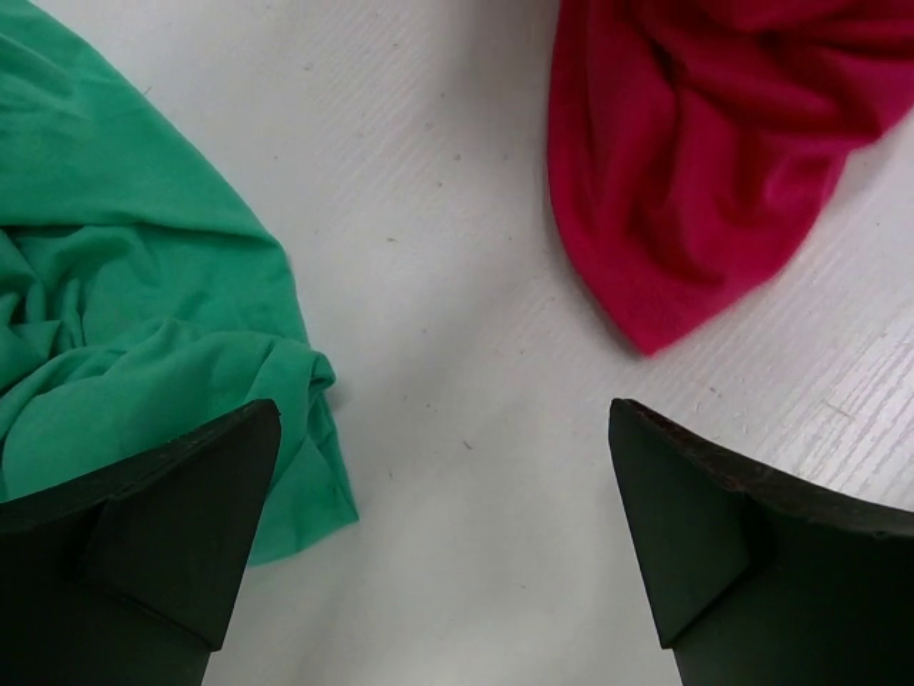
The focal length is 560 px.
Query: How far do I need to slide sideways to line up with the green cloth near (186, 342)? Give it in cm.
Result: Left: 9.0 cm
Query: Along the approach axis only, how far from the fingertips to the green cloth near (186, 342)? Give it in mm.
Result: 44 mm
